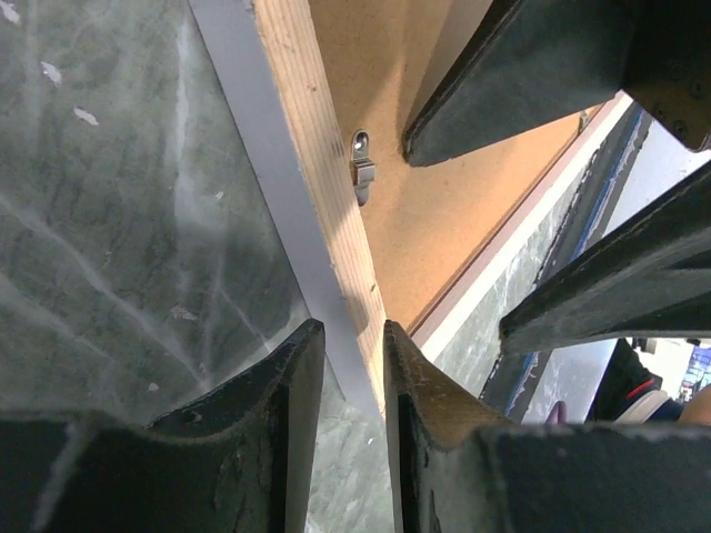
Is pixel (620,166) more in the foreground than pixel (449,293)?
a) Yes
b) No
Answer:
b
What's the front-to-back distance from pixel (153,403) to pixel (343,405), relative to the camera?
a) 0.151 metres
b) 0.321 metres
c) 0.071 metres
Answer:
c
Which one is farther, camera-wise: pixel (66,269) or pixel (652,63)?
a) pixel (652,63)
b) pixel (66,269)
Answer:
a
